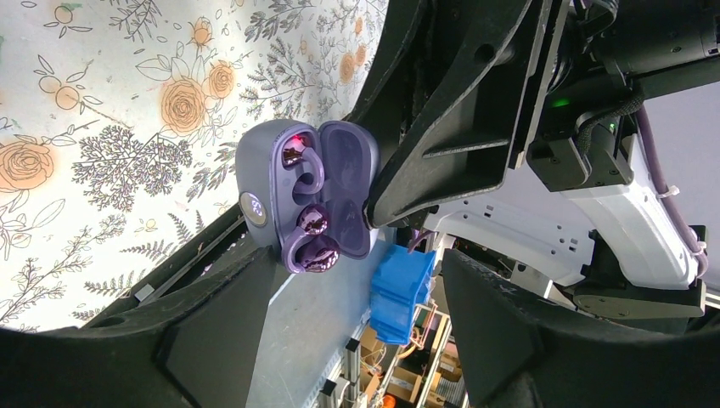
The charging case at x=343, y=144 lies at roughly 0.14 meters from the camera.
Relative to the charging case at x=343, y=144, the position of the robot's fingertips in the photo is lower.
